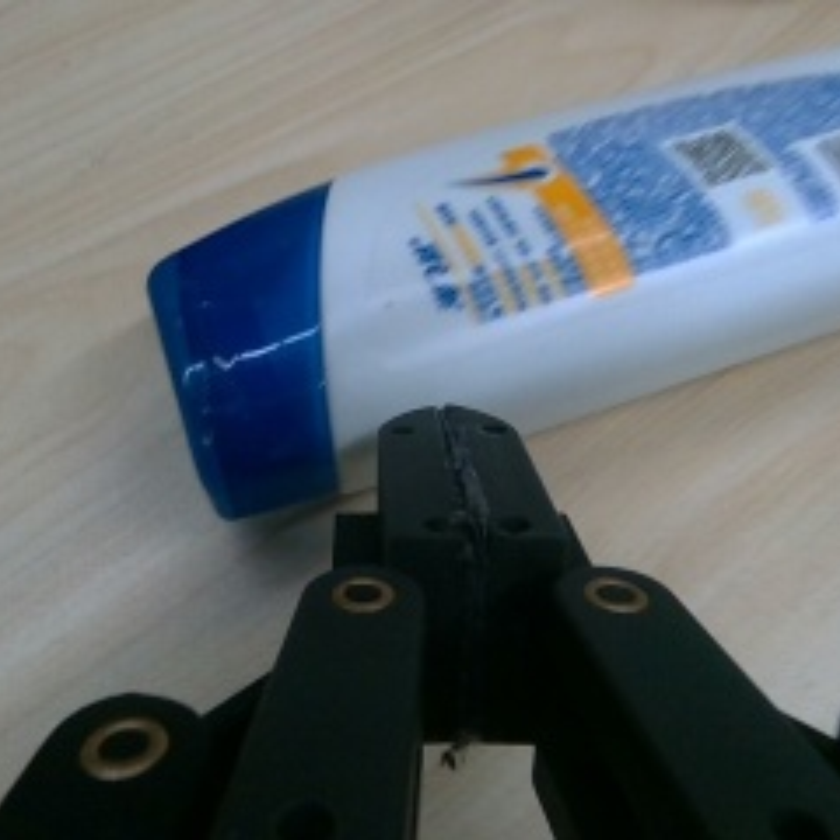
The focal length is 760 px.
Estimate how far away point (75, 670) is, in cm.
12.6
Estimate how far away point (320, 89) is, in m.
0.18
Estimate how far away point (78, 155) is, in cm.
17.1
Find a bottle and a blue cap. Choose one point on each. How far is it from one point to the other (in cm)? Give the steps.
Bottle: pixel (663, 225), depth ≈ 12.2 cm
Blue cap: pixel (250, 355), depth ≈ 11.4 cm
Offset across the image ≈ 6.8 cm
Depth offset = 12.2 − 11.4 = 0.8 cm
Total distance = √(offset across the image² + depth offset²) = √(6.8² + 0.8²) = 6.8 cm
